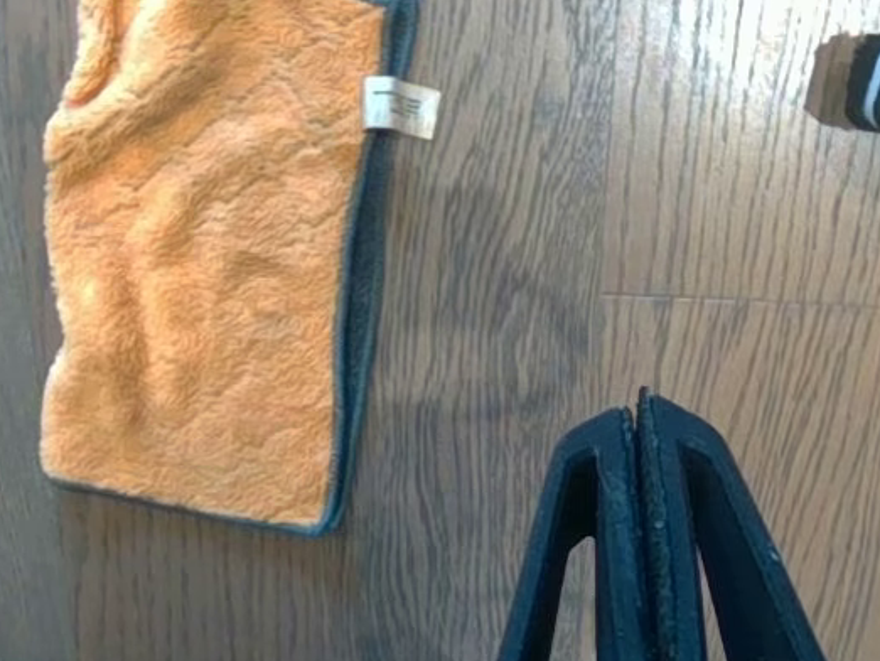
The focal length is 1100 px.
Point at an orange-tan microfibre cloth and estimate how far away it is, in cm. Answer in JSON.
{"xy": [211, 152], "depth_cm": 44.5}
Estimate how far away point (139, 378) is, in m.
0.480
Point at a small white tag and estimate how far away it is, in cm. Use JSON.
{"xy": [398, 102], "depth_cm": 43.7}
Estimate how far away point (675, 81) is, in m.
0.441
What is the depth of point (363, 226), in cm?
46.3
